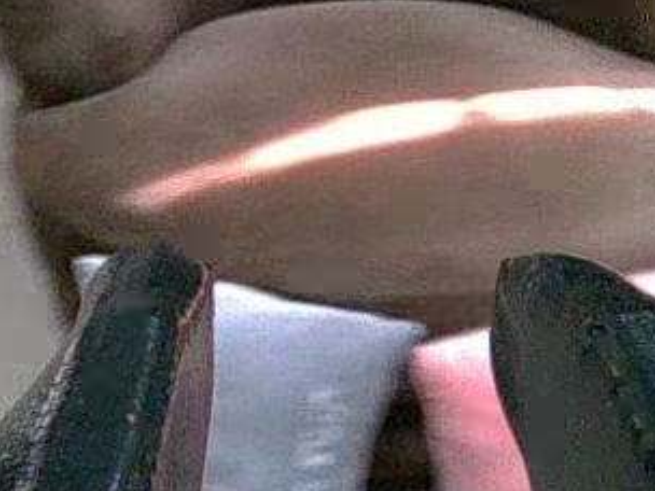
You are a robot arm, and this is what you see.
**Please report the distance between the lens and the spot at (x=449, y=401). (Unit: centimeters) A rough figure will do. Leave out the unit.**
65

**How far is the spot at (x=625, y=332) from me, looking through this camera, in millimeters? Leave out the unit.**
75

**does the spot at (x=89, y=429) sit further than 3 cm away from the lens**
yes

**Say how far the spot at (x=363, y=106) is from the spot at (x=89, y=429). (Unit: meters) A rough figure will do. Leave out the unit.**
0.75

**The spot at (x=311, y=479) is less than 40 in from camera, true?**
yes

